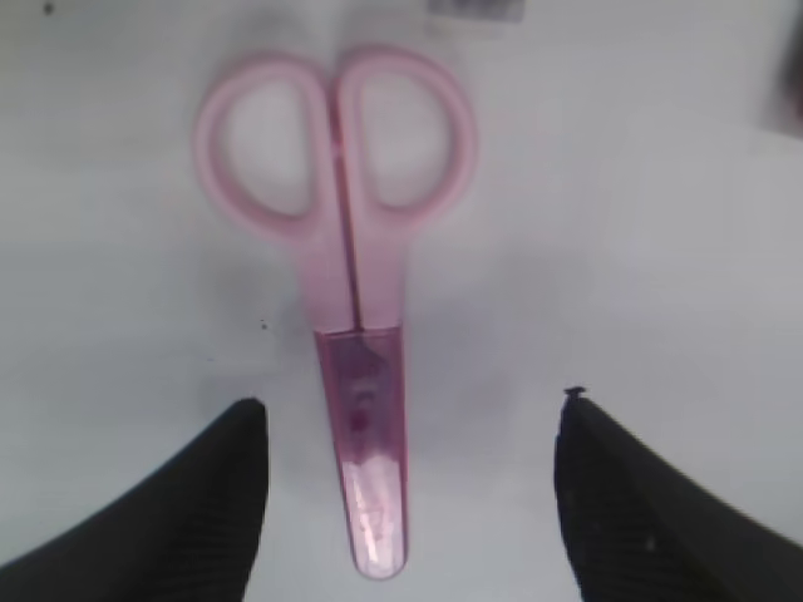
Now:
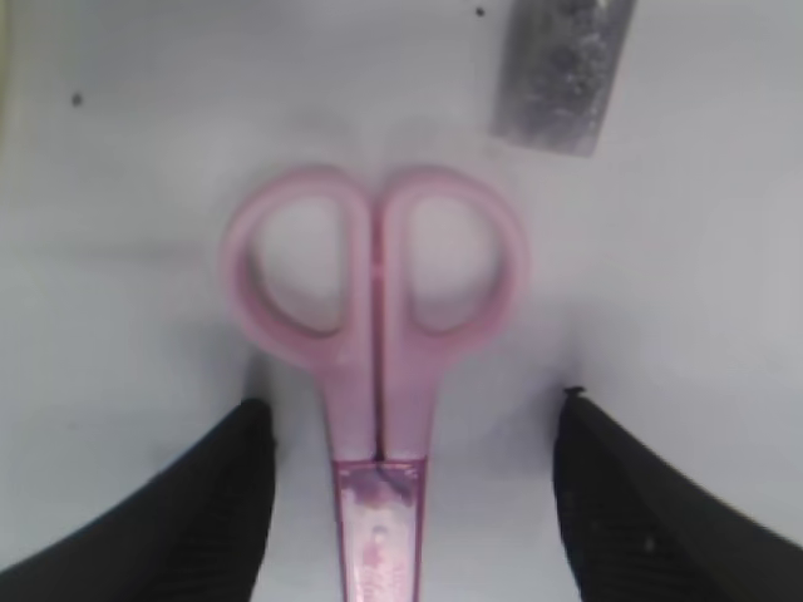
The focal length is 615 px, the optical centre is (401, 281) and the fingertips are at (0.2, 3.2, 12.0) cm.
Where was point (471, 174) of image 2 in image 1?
[416, 52]
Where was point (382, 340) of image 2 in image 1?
[349, 218]
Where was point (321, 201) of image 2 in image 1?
[280, 86]
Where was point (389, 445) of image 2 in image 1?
[365, 315]
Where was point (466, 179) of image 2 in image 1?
[412, 56]
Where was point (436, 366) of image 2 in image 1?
[401, 241]
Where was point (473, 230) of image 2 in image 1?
[423, 106]
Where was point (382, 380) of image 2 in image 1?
[353, 256]
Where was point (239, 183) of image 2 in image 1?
[204, 74]
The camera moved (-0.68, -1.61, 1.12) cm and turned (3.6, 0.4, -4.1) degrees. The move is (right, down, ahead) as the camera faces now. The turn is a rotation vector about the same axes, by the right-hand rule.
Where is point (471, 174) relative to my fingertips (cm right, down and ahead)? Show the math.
Match in image 1: (416, 52)
Lens distortion: small
Corrected for the turn = (416, 52) rotated by (-3.6, -0.4, 4.1) degrees = (426, 97)
Disparity in y = 97 - 174 = -77 px
Pixels from centre = 97 - 281 = -184 px
Depth = (focal length * move down - pixels from centre * move ahead) / disparity = (615 * (-1.61) - (-184) * 1.12) / (-77) = (-990.15 - (-206.08)) / (-77) = -784.07 / (-77) = 10.2 cm
Right of the camera = (x - centre x) * depth / focal length = (471 - 401) * 10.2 / 615 = 1.2 cm
Down from the camera = (y - centre y) * depth / focal length = (174 - 281) * 10.2 / 615 = -1.8 cm
Offset = (right, down, depth) - fingertips = (1.2, -1.8, 10.2) - (0.2, 3.2, 12.0) = (1.0, -5.0, -1.8) cm
Would the fingertips close on that exact spot? no
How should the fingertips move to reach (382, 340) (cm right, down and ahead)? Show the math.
Match in image 1: (349, 218)
Lens distortion: small
Corrected for the turn = (349, 218) rotated by (-3.6, -0.4, 4.1) degrees = (348, 253)
Disparity in y = 253 - 340 = -87 px
Pixels from centre = 253 - 281 = -28 px
Depth = (focal length * move down - pixels from centre * move ahead) / disparity = (615 * (-1.61) - (-28) * 1.12) / (-87) = (-990.15 - (-31.36)) / (-87) = -958.79 / (-87) = 11.0 cm
Right of the camera = (x - centre x) * depth / focal length = (382 - 401) * 11.0 / 615 = -0.3 cm
Down from the camera = (y - centre y) * depth / focal length = (340 - 281) * 11.0 / 615 = 1.1 cm
Offset = (right, down, depth) - fingertips = (-0.3, 1.1, 11.0) - (0.2, 3.2, 12.0) = (-0.5, -2.1, -1.0) cm
Would the fingertips close on that exact spot? no
